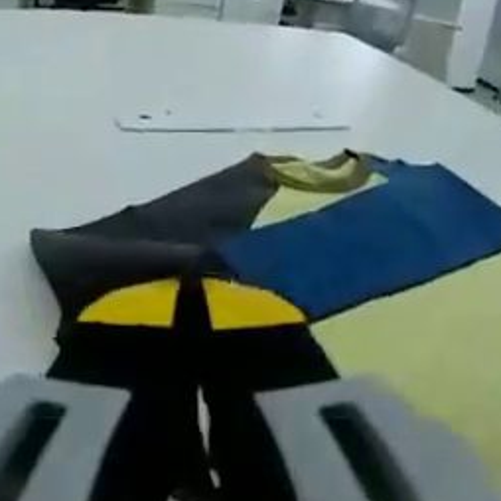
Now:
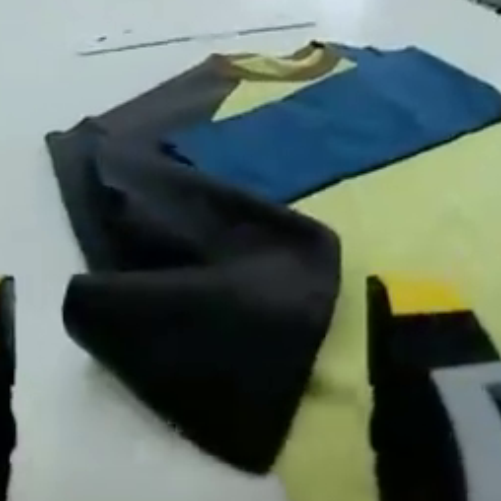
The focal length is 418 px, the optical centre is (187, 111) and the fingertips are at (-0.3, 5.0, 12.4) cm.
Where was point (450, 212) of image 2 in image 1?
[458, 336]
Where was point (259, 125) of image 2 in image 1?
[295, 238]
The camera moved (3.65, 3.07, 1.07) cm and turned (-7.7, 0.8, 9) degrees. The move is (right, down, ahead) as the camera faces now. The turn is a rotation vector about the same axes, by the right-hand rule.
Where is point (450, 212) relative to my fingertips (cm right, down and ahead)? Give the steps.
In image 1: (458, 336)
Lens distortion: too large to triangulate
Estimated depth ~ 21.4 cm
Right of the camera ~ 16.1 cm
Down from the camera ~ 6.2 cm
Offset = (right, down, depth) - fingertips = (16.1, 6.2, 21.4) - (-0.3, 5.0, 12.4) = (16.4, 1.2, 9.0) cm
Would the fingertips close on that exact spot? no
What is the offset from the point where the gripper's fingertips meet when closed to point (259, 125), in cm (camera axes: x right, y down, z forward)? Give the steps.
In image 1: (295, 238)
Lens distortion: too large to triangulate
Estimated depth ~ 29.8 cm
Right of the camera = (x - centre x) * depth / focal length = (259 - 187) * 29.8 / 418 = 5.1 cm
Down from the camera = (y - centre y) * depth / focal length = (125 - 111) * 29.8 / 418 = 1.0 cm
Offset = (right, down, depth) - fingertips = (5.1, 1.0, 29.8) - (-0.3, 5.0, 12.4) = (5.4, -4.0, 17.4) cm
Would the fingertips close on that exact spot? no
